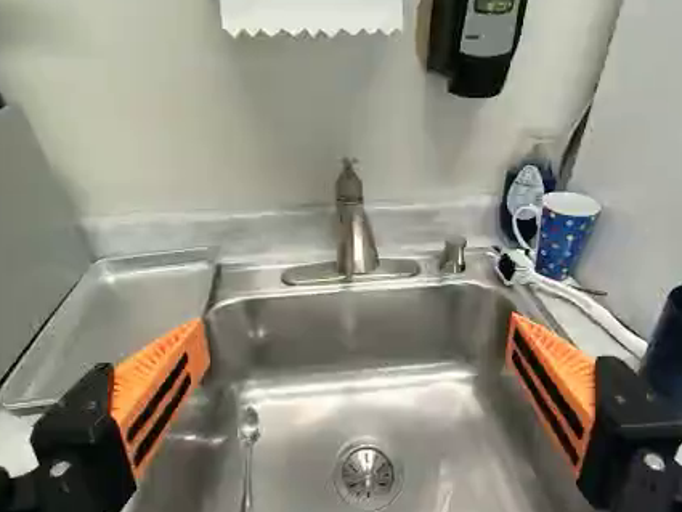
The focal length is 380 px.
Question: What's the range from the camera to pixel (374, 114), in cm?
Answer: 67.0 cm.

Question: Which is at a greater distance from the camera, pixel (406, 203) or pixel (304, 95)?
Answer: Pixel (406, 203).

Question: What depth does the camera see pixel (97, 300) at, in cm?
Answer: 68.0 cm.

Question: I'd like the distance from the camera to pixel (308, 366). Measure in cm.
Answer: 74.9 cm.

